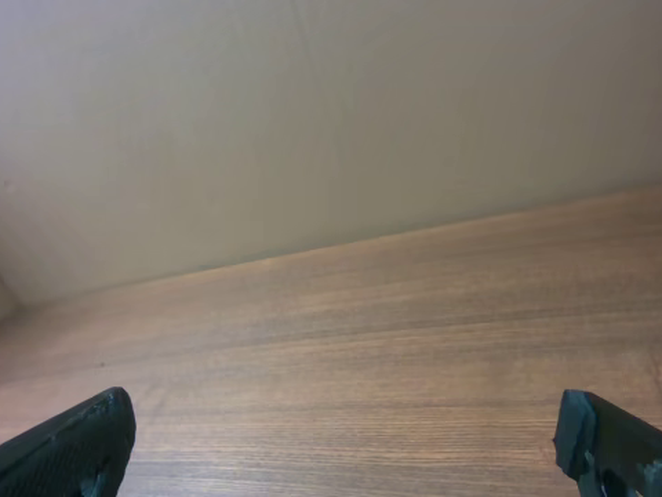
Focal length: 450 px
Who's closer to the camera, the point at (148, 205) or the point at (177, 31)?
point at (177, 31)
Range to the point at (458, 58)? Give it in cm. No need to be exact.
53
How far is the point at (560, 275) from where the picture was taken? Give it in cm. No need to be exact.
43
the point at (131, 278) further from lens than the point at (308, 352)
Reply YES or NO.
YES.
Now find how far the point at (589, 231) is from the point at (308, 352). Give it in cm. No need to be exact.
34
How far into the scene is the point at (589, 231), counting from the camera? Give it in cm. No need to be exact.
48
